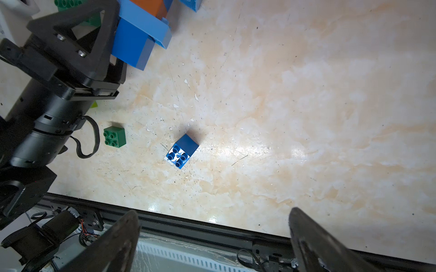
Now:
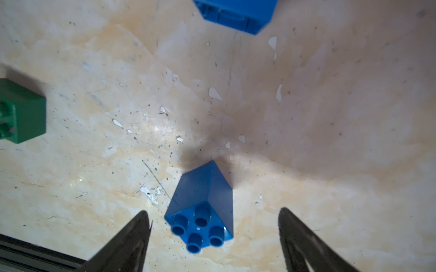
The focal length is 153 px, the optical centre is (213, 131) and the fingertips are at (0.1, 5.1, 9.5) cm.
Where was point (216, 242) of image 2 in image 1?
[183, 158]
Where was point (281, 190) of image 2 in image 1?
[218, 138]
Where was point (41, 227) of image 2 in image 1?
[131, 195]
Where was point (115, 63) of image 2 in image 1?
[142, 107]
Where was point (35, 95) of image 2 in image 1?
[121, 128]
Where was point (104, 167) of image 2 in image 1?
[148, 152]
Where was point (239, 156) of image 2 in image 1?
[194, 128]
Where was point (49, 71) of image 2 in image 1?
[124, 118]
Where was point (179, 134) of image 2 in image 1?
[169, 126]
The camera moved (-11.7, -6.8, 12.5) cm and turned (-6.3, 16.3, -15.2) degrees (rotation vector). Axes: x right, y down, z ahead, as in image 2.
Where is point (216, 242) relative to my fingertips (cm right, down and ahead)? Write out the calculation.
In image 1: (183, 158)
Lens distortion: small
Without the rotation = (183, 158) rotated by (6.3, -16.3, 15.2) degrees = (130, 127)
Disparity in y = 127 - 242 = -115 px
Pixels from centre = 127 - 131 = -4 px
Depth = (focal length * move down - pixels from centre * move ahead) / disparity = (153 * (-6.8) - (-4) * 12.5) / (-115) = (-1040.4 - (-50)) / (-115) = -990.4 / (-115) = 8.6 cm
Right of the camera: about 0.2 cm
Down from the camera: about 5.9 cm
Offset = (right, down, depth) - fingertips = (0.2, 5.9, 8.6) - (0.1, 5.1, 9.5) = (0.1, 0.8, -0.9) cm
Between the fingers? yes
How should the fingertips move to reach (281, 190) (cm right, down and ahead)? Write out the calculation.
In image 1: (218, 138)
Lens distortion: small
Without the rotation = (218, 138) rotated by (6.3, -16.3, 15.2) degrees = (174, 116)
Disparity in x = 174 - 281 = -107 px
Pixels from centre = 174 - 213 = -39 px
Depth = (focal length * move right - pixels from centre * move ahead) / disparity = (153 * (-11.7) - (-39) * 12.5) / (-107) = (-1790.1 - (-487.5)) / (-107) = -1302.6 / (-107) = 12.2 cm
Right of the camera: about 5.5 cm
Down from the camera: about 4.4 cm
Offset = (right, down, depth) - fingertips = (5.5, 4.4, 12.2) - (0.1, 5.1, 9.5) = (5.4, -0.7, 2.7) cm
Between the fingers? no
